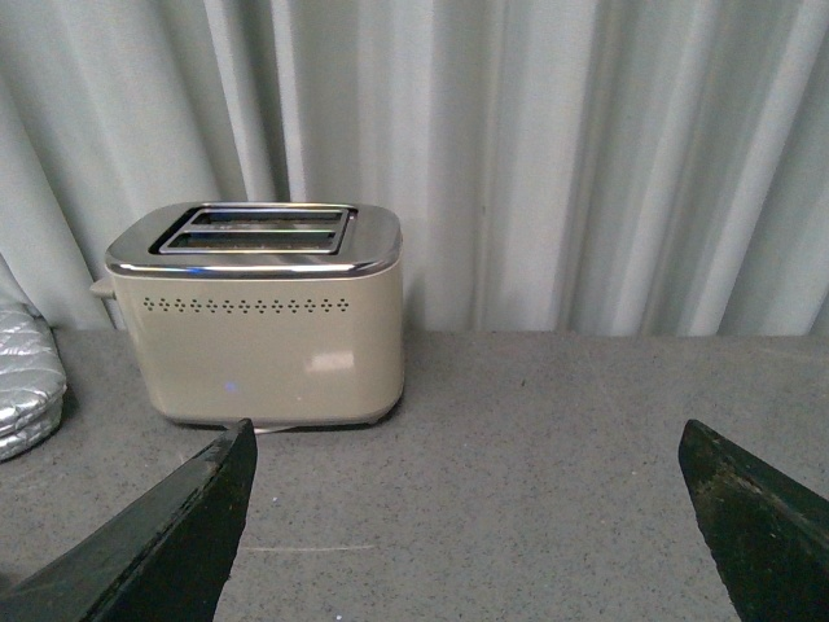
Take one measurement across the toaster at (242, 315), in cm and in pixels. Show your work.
True size ≈ 23.6 cm
Opposite edges: (123, 315), (402, 315)
Size in pixels = 402 − 123 = 279 px
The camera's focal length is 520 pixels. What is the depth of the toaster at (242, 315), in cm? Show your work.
Depth = focal length × true size ÷ size in pixels = 520 × 23.6 ÷ 279 = 44.0 cm
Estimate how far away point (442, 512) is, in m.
0.42
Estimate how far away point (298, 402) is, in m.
0.48
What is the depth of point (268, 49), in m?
0.54
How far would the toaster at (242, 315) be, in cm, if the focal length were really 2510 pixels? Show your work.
Depth = focal length × true size ÷ size in pixels = 2510 × 23.6 ÷ 279 = 212.3 cm
